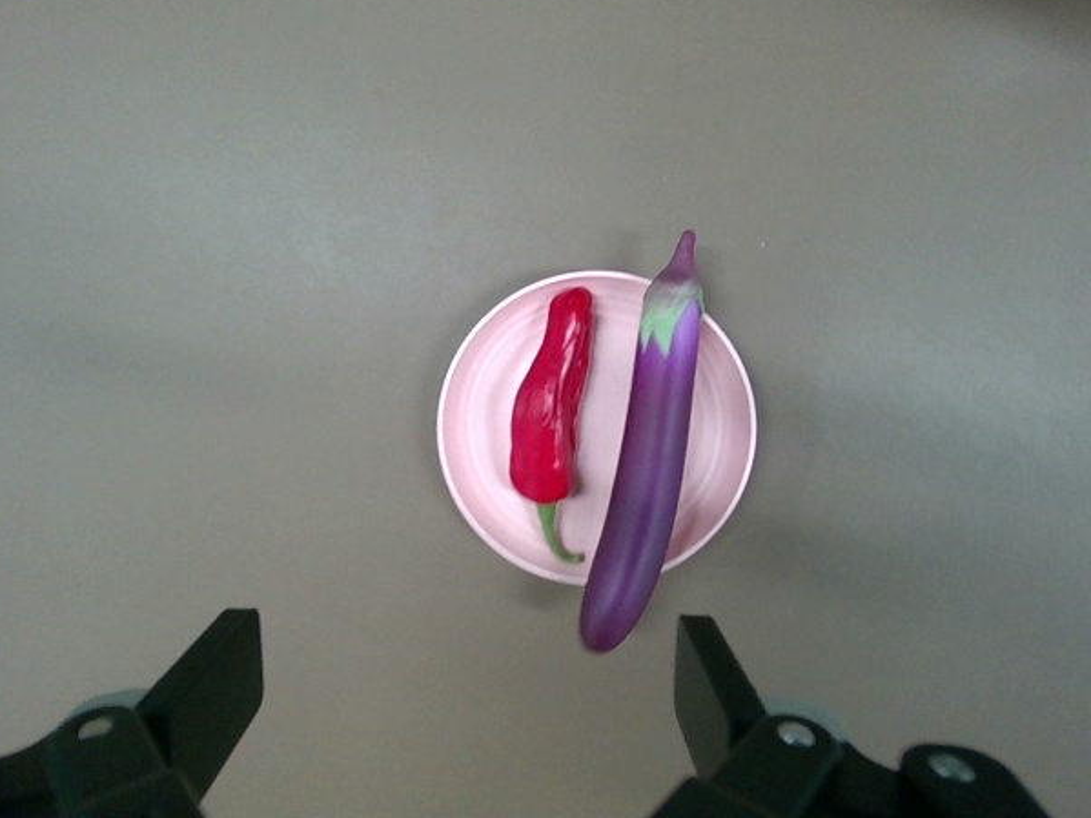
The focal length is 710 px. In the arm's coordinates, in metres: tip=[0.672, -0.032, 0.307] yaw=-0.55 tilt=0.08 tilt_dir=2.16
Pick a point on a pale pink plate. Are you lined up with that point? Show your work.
Pale pink plate: at (474, 418)
Where the gripper would land: (531, 465)
Offset right in the picture ~ -0.038 m
Offset up in the picture ~ 0.027 m
Picture right, in the arm's axes = (cos(yaw), sin(yaw)) = (cos(-0.55), sin(-0.55)) = (0.853, -0.523)
Picture up, in the arm's axes = (-sin(yaw), cos(yaw)) = (0.523, 0.853)
Move = offset right * picture right + offset up * picture up = -0.038 * (0.853, -0.523) + 0.027 * (0.523, 0.853) = (-0.018, 0.043) m
New position = tip + move = (0.672, -0.032) + (-0.018, 0.043) = (0.654, 0.011) m
Distance to move = sqrt((-0.018)**2 + 0.043**2) = 0.047 m
Lined up (within 0.02 m)? 0.047 >= 0.02, so no
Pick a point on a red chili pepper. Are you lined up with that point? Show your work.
Red chili pepper: at (549, 421)
Where the gripper would land: (531, 465)
Offset right in the picture ~ 0.012 m
Offset up in the picture ~ 0.027 m
Picture right, in the arm's axes = (cos(yaw), sin(yaw)) = (cos(-0.55), sin(-0.55)) = (0.853, -0.523)
Picture up, in the arm's axes = (-sin(yaw), cos(yaw)) = (0.523, 0.853)
Move = offset right * picture right + offset up * picture up = 0.012 * (0.853, -0.523) + 0.027 * (0.523, 0.853) = (0.024, 0.017) m
New position = tip + move = (0.672, -0.032) + (0.024, 0.017) = (0.696, -0.015) m
Distance to move = sqrt(0.024**2 + 0.017**2) = 0.029 m
Lined up (within 0.02 m)? 0.029 >= 0.02, so no
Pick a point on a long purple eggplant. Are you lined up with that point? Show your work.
Long purple eggplant: at (652, 456)
Where the gripper would land: (531, 465)
Offset right in the picture ~ 0.072 m
Offset up in the picture ~ 0.008 m
Picture right, in the arm's axes = (cos(yaw), sin(yaw)) = (cos(-0.55), sin(-0.55)) = (0.853, -0.523)
Picture up, in the arm's axes = (-sin(yaw), cos(yaw)) = (0.523, 0.853)
Move = offset right * picture right + offset up * picture up = 0.072 * (0.853, -0.523) + 0.008 * (0.523, 0.853) = (0.066, -0.031) m
New position = tip + move = (0.672, -0.032) + (0.066, -0.031) = (0.738, -0.063) m
Distance to move = sqrt(0.066**2 + (-0.031)**2) = 0.073 m
Lined up (within 0.02 m)? 0.073 >= 0.02, so no
